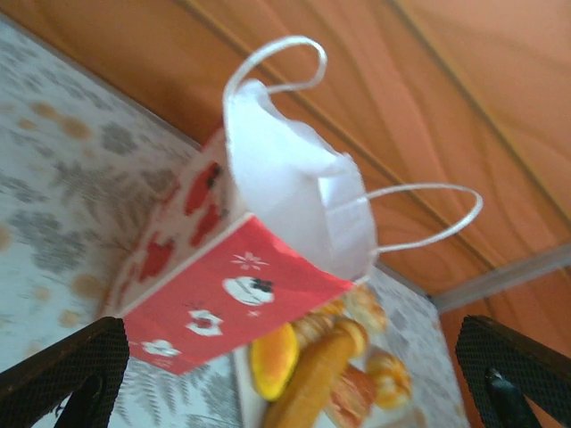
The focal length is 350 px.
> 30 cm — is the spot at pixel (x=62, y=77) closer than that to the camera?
No.
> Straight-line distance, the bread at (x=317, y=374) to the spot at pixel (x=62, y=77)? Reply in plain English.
Straight-line distance, the bread at (x=317, y=374) to the spot at pixel (x=62, y=77): 55.9 cm.
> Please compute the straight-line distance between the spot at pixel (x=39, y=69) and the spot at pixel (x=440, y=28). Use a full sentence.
The actual distance between the spot at pixel (x=39, y=69) and the spot at pixel (x=440, y=28) is close to 58.8 cm.
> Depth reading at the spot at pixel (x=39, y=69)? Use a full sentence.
The camera is separated from the spot at pixel (x=39, y=69) by 48.7 cm.
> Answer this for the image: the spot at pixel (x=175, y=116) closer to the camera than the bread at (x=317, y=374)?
No.
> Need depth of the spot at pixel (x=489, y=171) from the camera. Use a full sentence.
The camera is separated from the spot at pixel (x=489, y=171) by 71.3 cm.
